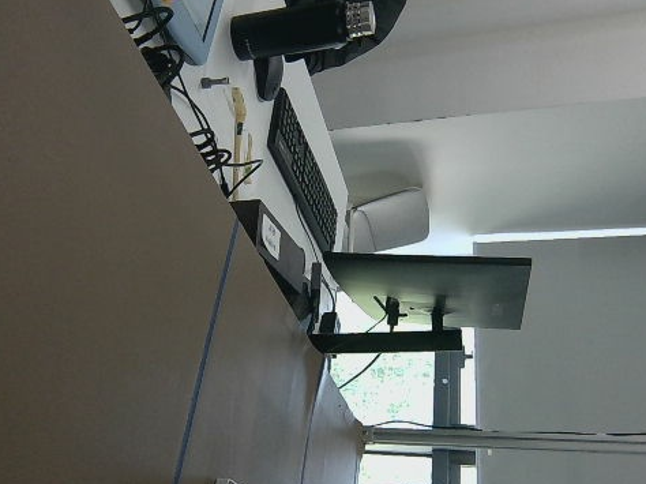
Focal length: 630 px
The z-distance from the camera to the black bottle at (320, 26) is 98.2 centimetres.
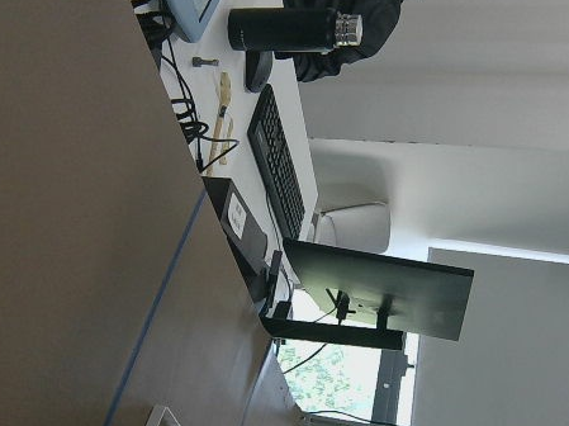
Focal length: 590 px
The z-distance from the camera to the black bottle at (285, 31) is 99.9 centimetres.
